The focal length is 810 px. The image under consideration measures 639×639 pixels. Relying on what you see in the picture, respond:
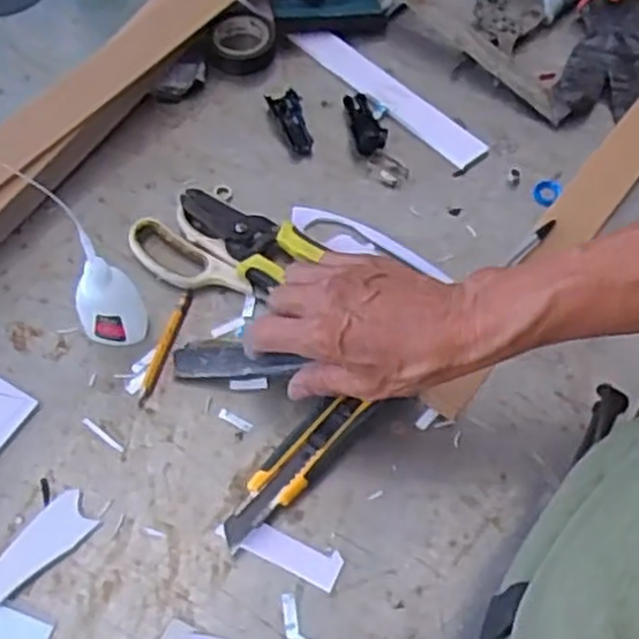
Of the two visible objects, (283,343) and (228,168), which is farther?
(228,168)

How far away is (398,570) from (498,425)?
119mm

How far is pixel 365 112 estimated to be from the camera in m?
0.655

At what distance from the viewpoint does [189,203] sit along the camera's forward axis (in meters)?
0.596

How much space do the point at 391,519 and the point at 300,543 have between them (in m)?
0.058

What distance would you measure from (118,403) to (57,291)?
10.1cm

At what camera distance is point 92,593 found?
480 millimetres

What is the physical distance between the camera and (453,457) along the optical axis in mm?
528

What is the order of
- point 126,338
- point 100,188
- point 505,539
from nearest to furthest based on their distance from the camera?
point 505,539 < point 126,338 < point 100,188

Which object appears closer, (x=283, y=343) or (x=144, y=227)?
(x=283, y=343)

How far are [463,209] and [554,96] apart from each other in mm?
133

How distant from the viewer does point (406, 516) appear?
1.662ft

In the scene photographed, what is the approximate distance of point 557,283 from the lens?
422 millimetres

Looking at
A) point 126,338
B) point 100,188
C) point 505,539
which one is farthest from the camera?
point 100,188

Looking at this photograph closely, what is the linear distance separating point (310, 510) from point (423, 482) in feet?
0.243

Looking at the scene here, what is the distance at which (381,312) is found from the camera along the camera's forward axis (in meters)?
0.456

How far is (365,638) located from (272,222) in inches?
11.76

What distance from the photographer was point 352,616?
478 millimetres

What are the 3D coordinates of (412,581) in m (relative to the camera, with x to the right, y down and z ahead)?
(0.056, 0.157, 0.488)

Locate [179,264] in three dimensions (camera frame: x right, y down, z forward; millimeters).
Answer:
(-104, -41, 600)

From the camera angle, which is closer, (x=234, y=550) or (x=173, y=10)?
(x=234, y=550)

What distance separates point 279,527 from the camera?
0.499m

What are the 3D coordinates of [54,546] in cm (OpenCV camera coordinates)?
(-16.0, 13.7, 49.1)
